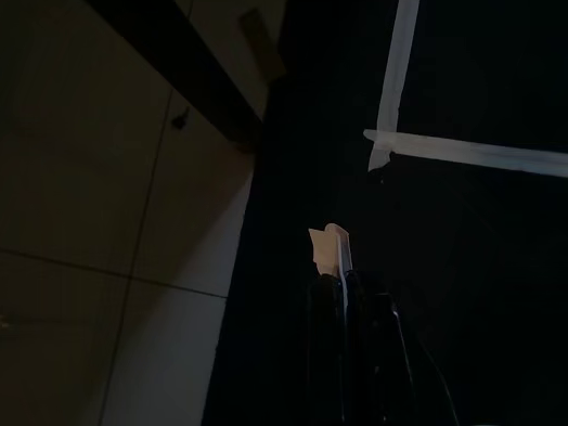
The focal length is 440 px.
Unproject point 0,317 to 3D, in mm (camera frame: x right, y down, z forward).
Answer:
(-532, 196, 833)

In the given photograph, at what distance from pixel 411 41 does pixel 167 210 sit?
0.500 meters

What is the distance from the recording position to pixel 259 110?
2.494 ft

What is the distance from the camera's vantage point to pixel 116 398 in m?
0.747

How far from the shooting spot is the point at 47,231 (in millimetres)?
837

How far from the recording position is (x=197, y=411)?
703mm

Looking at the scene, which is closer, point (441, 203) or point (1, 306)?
point (441, 203)

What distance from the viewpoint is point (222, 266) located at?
0.733m

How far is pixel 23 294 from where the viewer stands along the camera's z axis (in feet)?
2.720

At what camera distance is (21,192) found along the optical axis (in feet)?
2.832

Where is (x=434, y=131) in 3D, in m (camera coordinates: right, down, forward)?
(0.237, -0.128, 0.686)

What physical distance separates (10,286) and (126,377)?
299 mm

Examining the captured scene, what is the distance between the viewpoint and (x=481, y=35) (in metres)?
0.695

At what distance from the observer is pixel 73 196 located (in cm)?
83.4

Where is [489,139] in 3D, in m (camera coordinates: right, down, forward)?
(0.317, -0.114, 0.666)

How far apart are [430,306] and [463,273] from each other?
69 mm

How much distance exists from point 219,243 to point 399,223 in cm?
29.6

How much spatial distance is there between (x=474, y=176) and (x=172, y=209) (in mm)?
500

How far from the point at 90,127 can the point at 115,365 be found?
0.441 m

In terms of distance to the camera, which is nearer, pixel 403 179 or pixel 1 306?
pixel 403 179
